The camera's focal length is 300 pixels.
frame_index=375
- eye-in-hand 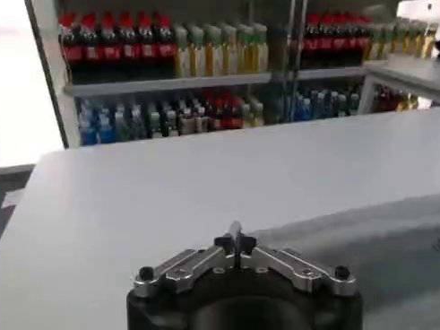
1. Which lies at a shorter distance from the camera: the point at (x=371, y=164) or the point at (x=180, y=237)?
the point at (x=180, y=237)
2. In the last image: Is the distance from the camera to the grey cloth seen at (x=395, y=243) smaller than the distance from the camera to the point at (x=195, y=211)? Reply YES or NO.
YES
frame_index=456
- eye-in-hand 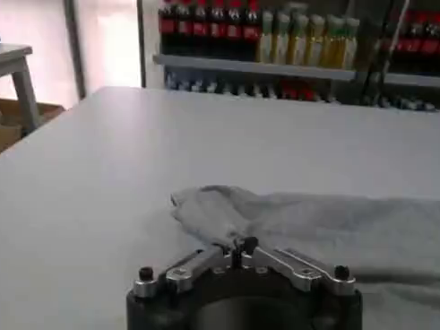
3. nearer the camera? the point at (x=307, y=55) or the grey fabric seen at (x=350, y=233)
the grey fabric seen at (x=350, y=233)
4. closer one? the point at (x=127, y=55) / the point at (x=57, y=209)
the point at (x=57, y=209)
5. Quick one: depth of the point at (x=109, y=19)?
roughly 182 centimeters
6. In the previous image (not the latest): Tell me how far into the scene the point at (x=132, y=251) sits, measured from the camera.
roughly 32 centimeters
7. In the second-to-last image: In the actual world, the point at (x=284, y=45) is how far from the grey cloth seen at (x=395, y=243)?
roughly 111 centimeters
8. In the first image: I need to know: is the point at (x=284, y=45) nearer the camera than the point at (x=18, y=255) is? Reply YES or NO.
NO
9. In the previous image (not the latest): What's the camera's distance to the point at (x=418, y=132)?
roughly 61 centimeters
